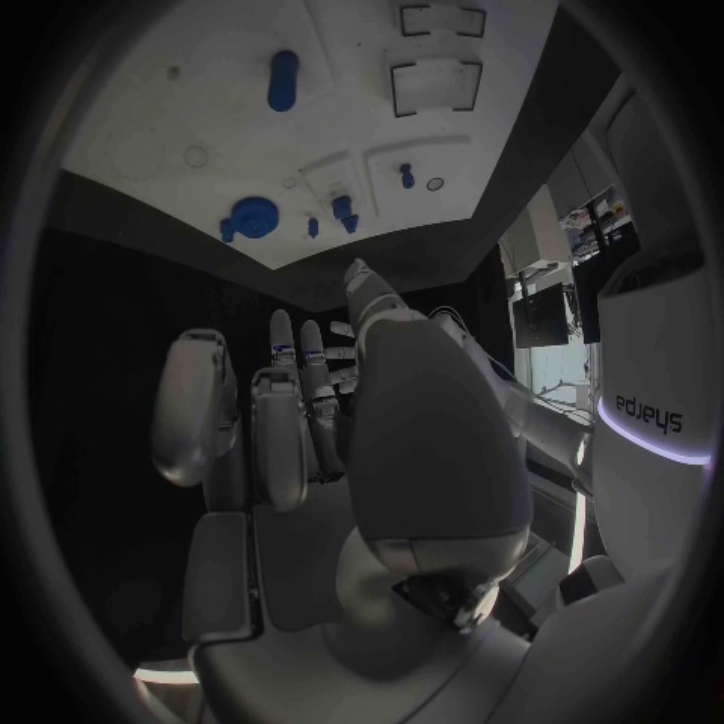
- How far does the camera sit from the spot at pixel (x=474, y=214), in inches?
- 11 in
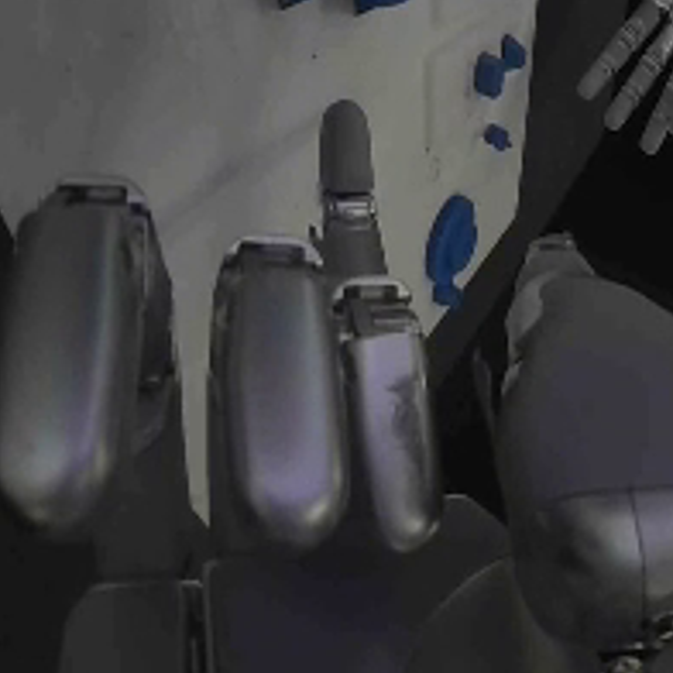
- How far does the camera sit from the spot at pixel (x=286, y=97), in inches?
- 8 in
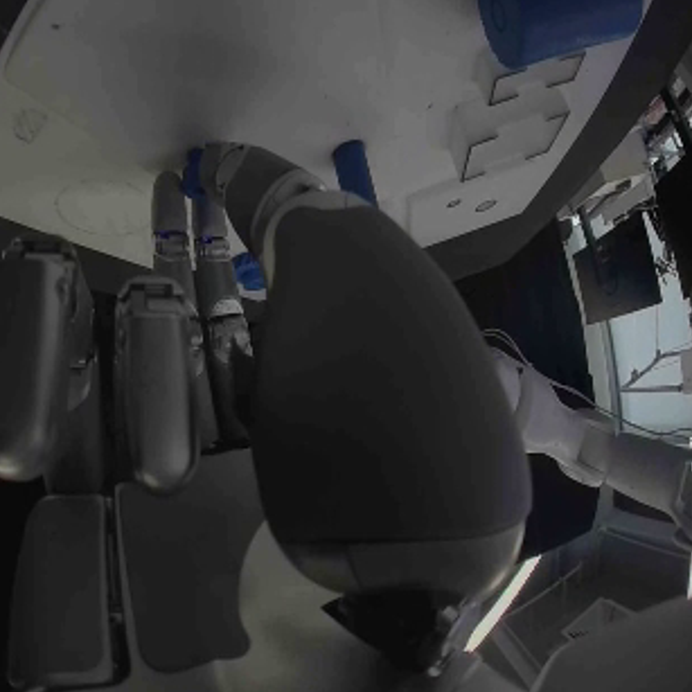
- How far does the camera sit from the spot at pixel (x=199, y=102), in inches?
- 3 in
